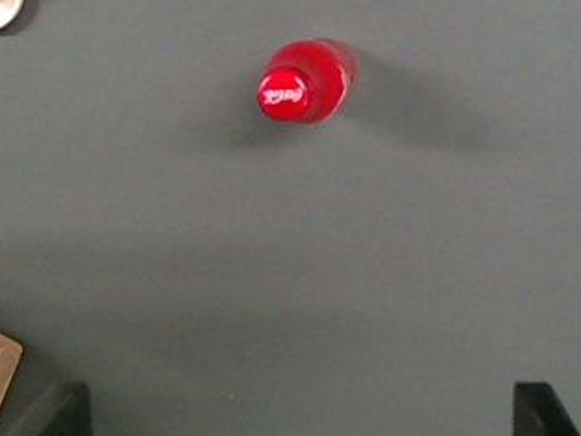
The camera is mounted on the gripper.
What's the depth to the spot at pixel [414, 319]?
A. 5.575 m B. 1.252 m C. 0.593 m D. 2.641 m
C
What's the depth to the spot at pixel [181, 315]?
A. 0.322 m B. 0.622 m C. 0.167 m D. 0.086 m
B
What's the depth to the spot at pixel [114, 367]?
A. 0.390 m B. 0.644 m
B
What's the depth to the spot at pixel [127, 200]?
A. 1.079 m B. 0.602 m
B
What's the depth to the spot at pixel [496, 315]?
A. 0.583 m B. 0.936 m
A
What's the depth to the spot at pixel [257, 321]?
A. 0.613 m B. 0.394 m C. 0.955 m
A
